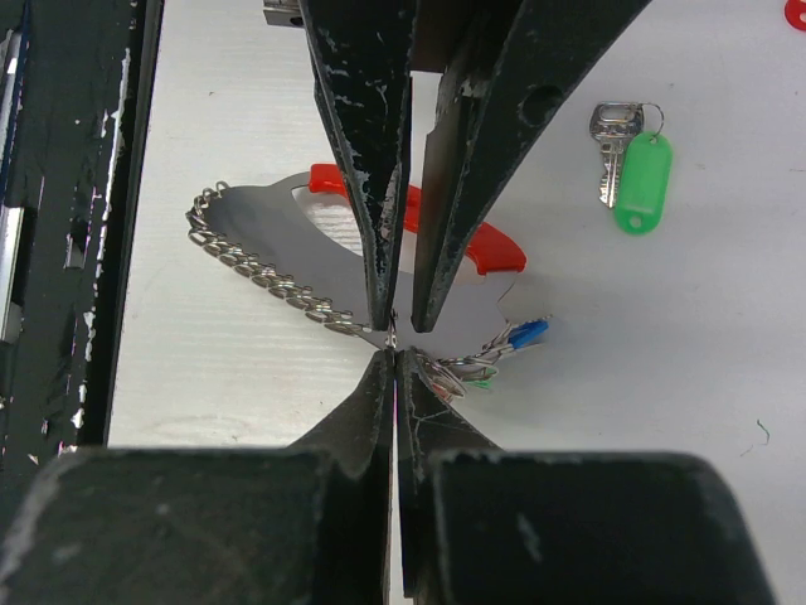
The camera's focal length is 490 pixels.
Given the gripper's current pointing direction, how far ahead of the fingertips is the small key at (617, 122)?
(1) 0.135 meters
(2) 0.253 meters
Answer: (1)
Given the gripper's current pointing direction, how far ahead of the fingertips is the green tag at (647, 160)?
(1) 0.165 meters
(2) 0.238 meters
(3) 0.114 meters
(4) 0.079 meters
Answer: (3)
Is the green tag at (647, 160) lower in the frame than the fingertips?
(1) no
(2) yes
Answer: (1)
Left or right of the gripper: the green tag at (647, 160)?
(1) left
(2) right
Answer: (2)
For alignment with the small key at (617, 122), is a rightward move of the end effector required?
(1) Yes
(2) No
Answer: (1)
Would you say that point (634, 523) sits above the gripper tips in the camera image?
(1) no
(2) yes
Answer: (1)
